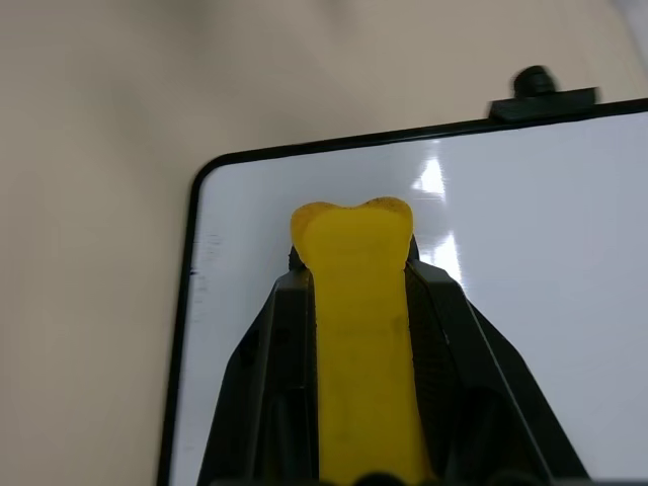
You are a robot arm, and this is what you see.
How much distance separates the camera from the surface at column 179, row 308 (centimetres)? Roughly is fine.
It's 14 cm away.
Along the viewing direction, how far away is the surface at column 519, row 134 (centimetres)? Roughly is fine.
It's roughly 12 cm from the lens.
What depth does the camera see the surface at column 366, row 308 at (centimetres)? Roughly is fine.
I'd say 9 cm.
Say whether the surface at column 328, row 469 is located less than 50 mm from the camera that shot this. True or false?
false
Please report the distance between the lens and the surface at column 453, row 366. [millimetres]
62 mm from the camera.
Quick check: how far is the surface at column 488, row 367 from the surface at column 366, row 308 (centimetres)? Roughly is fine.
Straight line: 3 cm.
